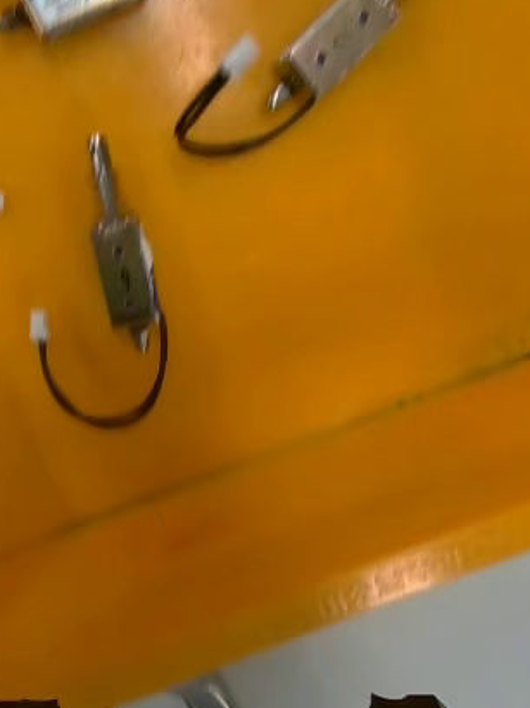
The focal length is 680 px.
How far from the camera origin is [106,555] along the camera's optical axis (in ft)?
0.701

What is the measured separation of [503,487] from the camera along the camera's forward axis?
0.187 m

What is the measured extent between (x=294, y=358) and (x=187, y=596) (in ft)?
0.275

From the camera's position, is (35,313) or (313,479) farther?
(313,479)

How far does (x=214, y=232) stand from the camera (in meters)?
0.208

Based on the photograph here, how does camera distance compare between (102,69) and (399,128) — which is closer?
(102,69)

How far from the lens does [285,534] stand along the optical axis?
0.197 m

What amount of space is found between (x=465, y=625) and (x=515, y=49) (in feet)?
0.701

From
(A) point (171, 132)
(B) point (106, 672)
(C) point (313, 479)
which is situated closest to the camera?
(B) point (106, 672)

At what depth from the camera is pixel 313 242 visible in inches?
8.45

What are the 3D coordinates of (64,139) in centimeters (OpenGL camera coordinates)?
(-5.6, 6.0, -19.1)

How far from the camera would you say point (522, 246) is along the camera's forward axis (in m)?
0.228

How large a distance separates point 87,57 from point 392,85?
0.087 m

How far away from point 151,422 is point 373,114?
0.117 meters

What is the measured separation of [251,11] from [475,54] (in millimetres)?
67

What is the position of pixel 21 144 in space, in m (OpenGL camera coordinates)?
(-0.068, 0.059, -0.190)

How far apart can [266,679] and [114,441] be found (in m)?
0.124

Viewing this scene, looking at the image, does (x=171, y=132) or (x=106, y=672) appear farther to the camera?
(x=171, y=132)

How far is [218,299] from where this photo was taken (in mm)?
214

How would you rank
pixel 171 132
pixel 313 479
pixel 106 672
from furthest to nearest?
pixel 313 479
pixel 171 132
pixel 106 672

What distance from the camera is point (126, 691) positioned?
0.175 metres

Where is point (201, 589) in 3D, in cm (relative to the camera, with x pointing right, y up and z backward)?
(-1.8, -6.6, -18.6)

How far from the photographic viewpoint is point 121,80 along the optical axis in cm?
19.0
